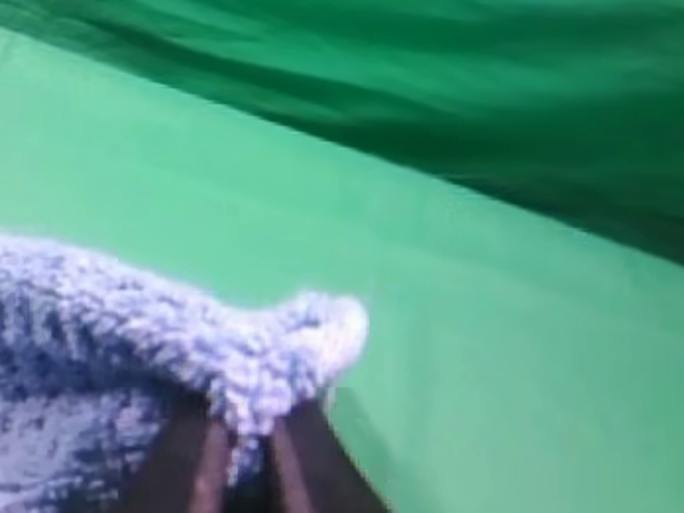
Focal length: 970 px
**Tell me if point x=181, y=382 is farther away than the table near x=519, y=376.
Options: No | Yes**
No

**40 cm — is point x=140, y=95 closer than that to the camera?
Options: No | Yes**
No

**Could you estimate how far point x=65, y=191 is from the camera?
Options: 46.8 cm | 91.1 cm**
46.8 cm

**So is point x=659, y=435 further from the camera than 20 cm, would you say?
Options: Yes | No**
Yes

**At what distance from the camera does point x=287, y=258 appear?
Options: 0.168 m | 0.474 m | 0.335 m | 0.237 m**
0.474 m

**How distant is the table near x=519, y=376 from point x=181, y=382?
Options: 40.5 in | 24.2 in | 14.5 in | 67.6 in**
14.5 in

